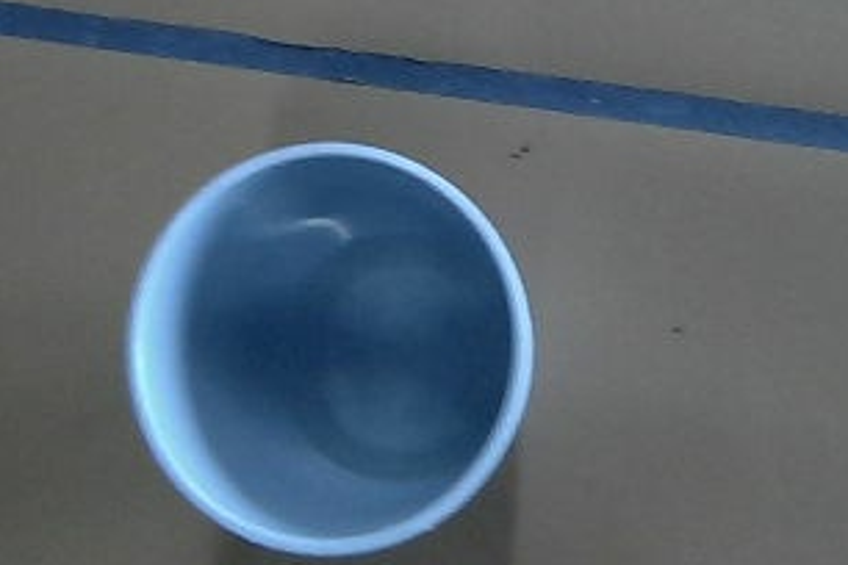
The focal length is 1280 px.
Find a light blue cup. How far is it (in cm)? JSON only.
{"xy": [328, 322], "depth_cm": 33.6}
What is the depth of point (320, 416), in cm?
33.0
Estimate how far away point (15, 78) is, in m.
0.370
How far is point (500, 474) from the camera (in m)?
0.344
